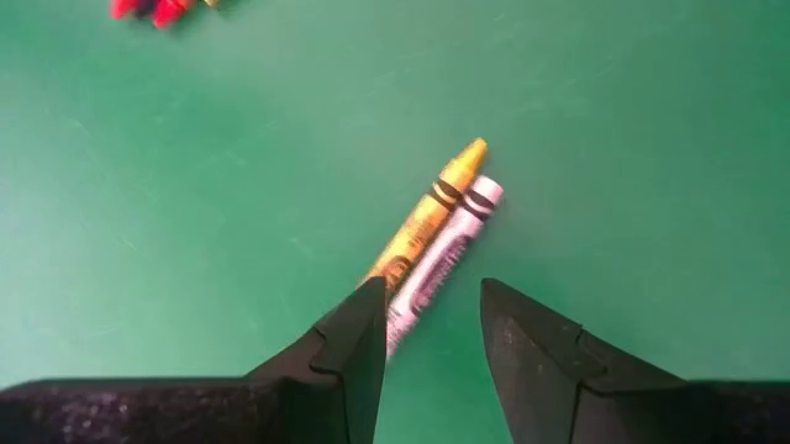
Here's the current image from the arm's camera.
Hey, if the robot just pushed the gripper straight forward, would it end up more than 30 mm off from the silver-white crayon @ column 459, row 232? Format: JSON
Answer:
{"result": false}
Is the straight-line separation between the gold-yellow crayon @ column 428, row 215 and the gripper's fingertips at most 10 mm? Format: JSON
Answer:
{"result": false}
